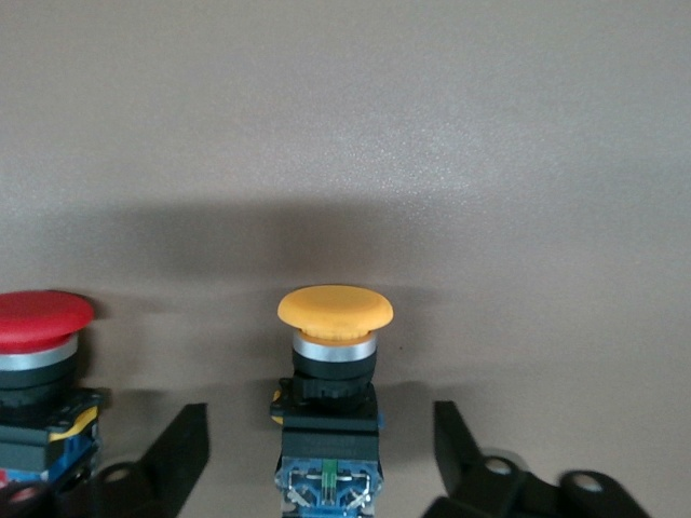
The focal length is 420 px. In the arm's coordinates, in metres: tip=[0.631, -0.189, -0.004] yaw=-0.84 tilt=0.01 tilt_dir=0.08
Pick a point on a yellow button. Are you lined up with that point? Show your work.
Yellow button: pixel (335, 368)
Spot straight below the gripper: (320, 412)
Error right in the image ≈ 0.006 m
Error up in the image ≈ 0.027 m
Image right, in the arm's axes = (cos(yaw), sin(yaw)) = (cos(-0.84), sin(-0.84)) = (0.667, -0.745)
Image up, in the arm's axes = (-sin(yaw), cos(yaw)) = (0.745, 0.667)
Move = error right · image right + error up · image up = 0.006 · (0.667, -0.745) + 0.027 · (0.745, 0.667) = (0.024, 0.014) m
Goal = tip + move = (0.631, -0.189) + (0.024, 0.014) = (0.655, -0.175) m
Distance to move = √(0.024² + 0.014²) = 0.028 m
Lined up (within 0.02 m)? 0.028 ≥ 0.02, so no
